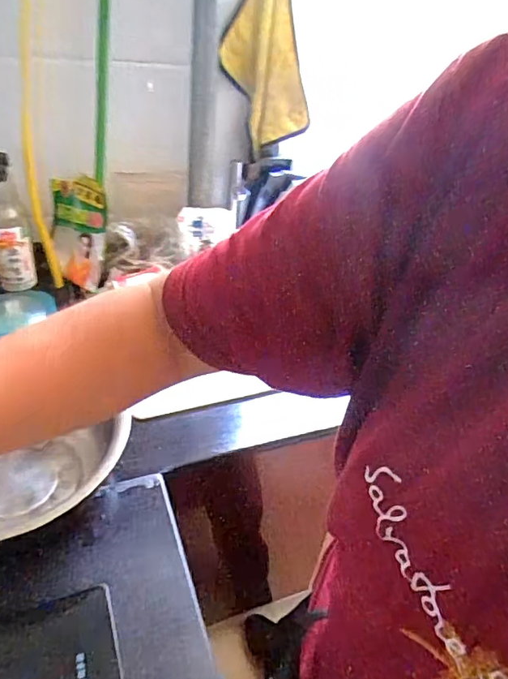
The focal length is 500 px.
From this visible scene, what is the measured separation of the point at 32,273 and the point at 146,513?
1.668 feet

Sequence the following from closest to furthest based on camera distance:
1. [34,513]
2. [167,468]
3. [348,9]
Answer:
[34,513], [167,468], [348,9]

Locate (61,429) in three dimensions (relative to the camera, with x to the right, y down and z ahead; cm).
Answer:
(-11.7, 5.4, 30.4)

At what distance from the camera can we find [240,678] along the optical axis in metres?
1.26

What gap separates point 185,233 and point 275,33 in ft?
1.36

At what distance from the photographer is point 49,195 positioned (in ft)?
3.24

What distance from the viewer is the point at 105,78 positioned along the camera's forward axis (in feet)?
2.74

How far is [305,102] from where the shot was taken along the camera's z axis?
96.3cm

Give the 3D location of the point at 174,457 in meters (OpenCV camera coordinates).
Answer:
(-0.111, 0.162, 0.699)

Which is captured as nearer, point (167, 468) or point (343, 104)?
point (167, 468)

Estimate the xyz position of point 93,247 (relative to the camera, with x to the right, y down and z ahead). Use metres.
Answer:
(-0.310, -0.177, 0.945)

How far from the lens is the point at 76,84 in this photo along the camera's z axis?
89.6 centimetres

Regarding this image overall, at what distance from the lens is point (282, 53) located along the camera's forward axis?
90.6cm

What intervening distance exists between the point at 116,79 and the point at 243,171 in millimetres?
304

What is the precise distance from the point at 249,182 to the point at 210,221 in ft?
0.50

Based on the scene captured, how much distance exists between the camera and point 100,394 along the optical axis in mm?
308

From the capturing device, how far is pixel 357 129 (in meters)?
1.06

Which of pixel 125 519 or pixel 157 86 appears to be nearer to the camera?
pixel 125 519

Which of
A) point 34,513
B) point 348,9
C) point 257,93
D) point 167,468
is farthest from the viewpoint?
point 257,93

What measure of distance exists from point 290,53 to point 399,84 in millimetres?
269

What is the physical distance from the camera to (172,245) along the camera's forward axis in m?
1.01

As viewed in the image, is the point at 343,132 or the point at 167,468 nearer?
the point at 167,468

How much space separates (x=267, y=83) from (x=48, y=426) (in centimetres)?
87.1
